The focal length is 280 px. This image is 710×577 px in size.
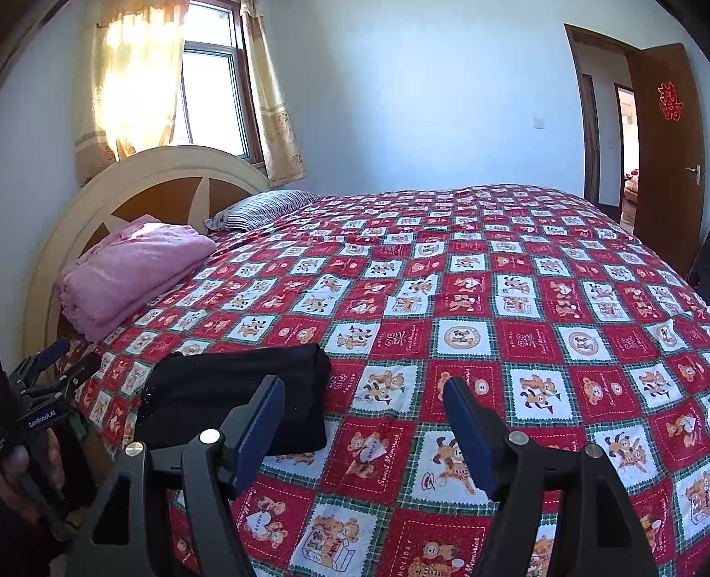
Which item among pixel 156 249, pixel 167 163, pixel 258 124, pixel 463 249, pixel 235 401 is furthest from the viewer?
pixel 258 124

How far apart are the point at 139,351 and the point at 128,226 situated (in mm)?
660

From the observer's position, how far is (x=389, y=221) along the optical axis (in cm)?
94.2

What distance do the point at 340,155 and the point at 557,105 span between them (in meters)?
1.962

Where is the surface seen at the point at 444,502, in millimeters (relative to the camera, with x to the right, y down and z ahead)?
(78, 185, 185)

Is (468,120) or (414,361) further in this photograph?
(468,120)

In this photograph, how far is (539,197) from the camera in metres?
1.030

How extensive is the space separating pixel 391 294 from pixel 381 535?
1.337ft

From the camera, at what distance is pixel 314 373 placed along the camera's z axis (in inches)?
12.15

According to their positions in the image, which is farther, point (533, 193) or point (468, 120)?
point (468, 120)

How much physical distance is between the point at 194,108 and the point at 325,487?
1935 millimetres

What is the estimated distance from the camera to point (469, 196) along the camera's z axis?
119.3 centimetres

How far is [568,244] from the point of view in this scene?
1.933 ft

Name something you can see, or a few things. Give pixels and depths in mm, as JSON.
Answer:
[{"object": "bedspread", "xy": [497, 310], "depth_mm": 416}, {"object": "pants", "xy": [239, 393], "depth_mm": 314}]

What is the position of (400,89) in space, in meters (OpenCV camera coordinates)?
(0.359, -1.639, 1.884)

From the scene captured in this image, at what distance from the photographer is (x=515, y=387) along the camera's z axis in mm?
276

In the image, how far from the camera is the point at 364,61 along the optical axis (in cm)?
182.6

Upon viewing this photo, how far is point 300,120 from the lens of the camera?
88.48 inches
